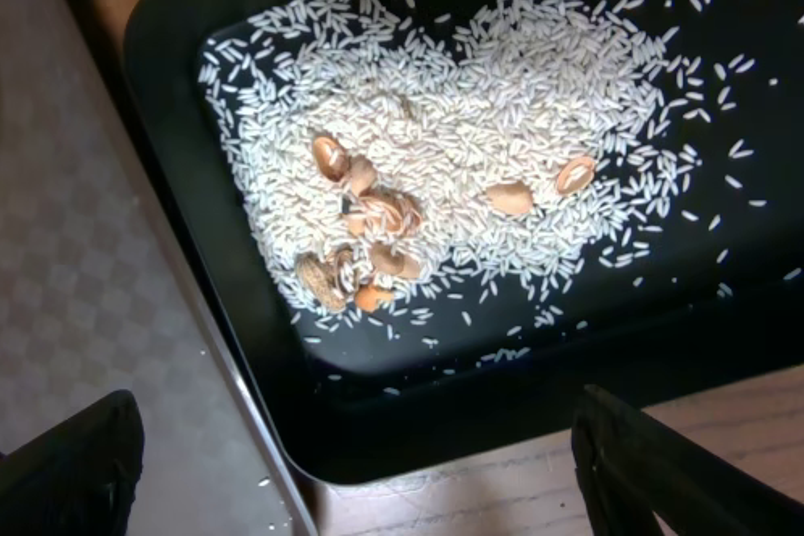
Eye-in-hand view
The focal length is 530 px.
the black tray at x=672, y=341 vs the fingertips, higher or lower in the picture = higher
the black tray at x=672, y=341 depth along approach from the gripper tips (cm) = 10.3
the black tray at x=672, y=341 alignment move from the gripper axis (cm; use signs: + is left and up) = (-13.0, -5.2)
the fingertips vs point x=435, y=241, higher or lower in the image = lower
